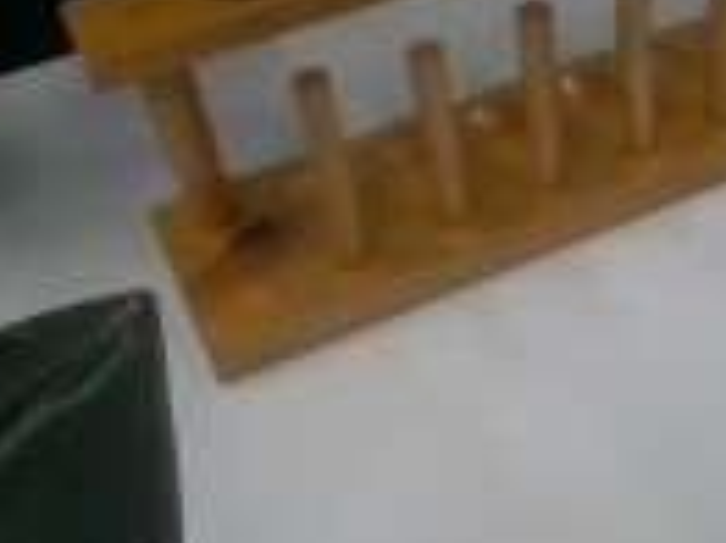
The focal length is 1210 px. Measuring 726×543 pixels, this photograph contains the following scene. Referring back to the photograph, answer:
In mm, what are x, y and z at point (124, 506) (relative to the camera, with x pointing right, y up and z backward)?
(-15, -16, -85)

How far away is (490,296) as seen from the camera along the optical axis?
0.342 meters

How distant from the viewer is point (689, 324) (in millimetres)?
319

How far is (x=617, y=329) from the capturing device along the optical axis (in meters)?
0.322

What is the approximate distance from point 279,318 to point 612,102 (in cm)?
12.7

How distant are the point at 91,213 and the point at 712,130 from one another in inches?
7.79

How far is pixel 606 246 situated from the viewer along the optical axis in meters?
0.348

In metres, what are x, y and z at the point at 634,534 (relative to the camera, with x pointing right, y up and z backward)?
(0.063, -0.061, -0.273)

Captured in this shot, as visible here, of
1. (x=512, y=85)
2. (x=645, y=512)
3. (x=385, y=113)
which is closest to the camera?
(x=645, y=512)

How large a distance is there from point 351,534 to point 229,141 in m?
0.175

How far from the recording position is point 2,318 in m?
0.379

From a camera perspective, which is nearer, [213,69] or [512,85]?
[512,85]

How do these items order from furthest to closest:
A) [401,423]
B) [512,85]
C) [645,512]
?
[512,85] → [401,423] → [645,512]

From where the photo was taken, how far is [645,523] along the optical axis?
0.898ft

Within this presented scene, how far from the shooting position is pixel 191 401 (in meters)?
0.337

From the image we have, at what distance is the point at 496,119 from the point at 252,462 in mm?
135

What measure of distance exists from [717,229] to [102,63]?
172mm

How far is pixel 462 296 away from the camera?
345 millimetres

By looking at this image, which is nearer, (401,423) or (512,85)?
(401,423)

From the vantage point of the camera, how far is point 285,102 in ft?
1.432

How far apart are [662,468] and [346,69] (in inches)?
8.43

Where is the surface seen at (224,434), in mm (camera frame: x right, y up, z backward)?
(-33, -42, -325)

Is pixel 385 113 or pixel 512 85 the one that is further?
pixel 385 113
